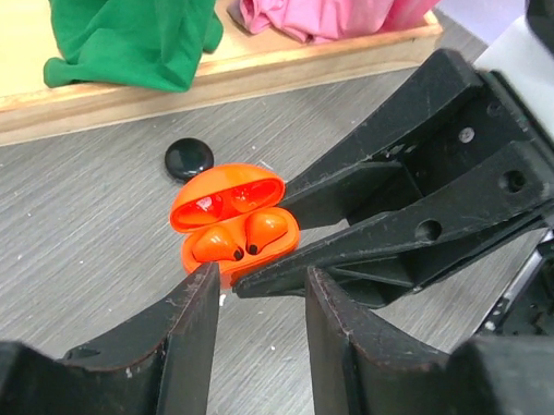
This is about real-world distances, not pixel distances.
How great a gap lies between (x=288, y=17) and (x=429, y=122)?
1.333ft

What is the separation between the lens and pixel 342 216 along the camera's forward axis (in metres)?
0.222

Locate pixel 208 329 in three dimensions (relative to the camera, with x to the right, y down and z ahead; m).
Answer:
(-0.020, 0.035, 0.121)

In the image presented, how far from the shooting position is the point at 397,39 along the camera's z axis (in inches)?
19.68

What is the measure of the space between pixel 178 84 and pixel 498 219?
1.040 feet

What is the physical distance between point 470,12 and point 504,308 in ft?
1.479

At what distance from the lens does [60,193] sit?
0.404m

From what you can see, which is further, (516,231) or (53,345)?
(53,345)

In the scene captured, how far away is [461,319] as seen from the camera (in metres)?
0.413

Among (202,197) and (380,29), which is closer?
(202,197)

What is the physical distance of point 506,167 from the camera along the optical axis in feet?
0.485

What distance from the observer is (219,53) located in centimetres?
50.9

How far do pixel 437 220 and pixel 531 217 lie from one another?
3.2 cm

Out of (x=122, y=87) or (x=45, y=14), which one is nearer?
(x=122, y=87)

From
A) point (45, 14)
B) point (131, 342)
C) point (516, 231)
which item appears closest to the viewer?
point (131, 342)

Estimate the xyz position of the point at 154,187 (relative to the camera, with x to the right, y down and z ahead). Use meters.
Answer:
(-0.122, -0.019, 0.422)

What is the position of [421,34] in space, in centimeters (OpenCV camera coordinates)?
(16.9, -20.3, 50.9)

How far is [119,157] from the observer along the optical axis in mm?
431

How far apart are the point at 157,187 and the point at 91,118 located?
0.098m

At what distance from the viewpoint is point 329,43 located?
0.480 m

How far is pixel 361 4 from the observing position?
0.471m

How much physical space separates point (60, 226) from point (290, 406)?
26.3cm

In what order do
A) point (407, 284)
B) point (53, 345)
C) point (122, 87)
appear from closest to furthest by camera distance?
point (407, 284)
point (53, 345)
point (122, 87)
